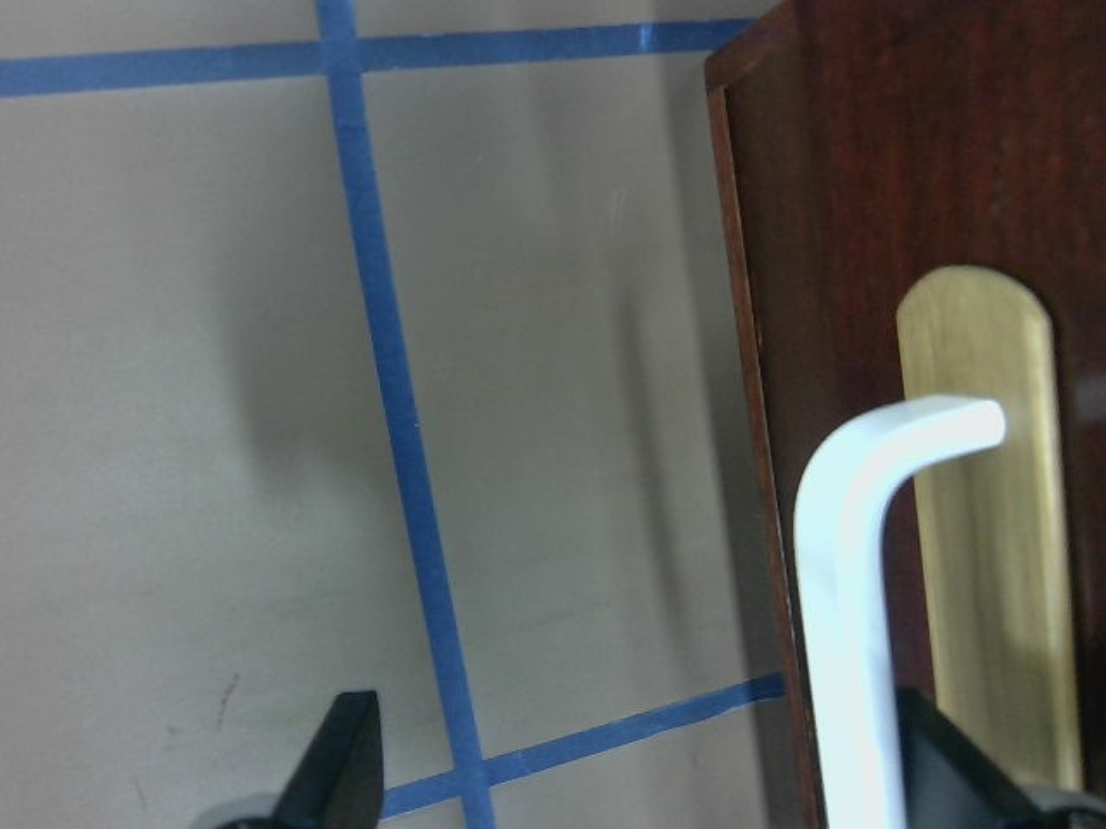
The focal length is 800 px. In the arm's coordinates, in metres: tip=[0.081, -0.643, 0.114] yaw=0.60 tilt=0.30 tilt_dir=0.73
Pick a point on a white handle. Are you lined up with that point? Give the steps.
White handle: at (854, 474)
Spot straight below the gripper: (498, 565)
Error right in the picture ≈ 0.032 m
Error up in the picture ≈ 0.049 m
Picture right, in the arm's axes = (cos(yaw), sin(yaw)) = (cos(0.60), sin(0.60)) = (0.825, 0.565)
Picture up, in the arm's axes = (-sin(yaw), cos(yaw)) = (-0.565, 0.825)
Move = error right × picture right + error up × picture up = 0.032 × (0.825, 0.565) + 0.049 × (-0.565, 0.825) = (-0.001, 0.059) m
New position = tip + move = (0.081, -0.643) + (-0.001, 0.059) = (0.080, -0.584) m
Length of the move = √((-0.001)² + 0.059²) = 0.059 m
Lined up (within 0.02 m)? 0.059 ≥ 0.02, so no
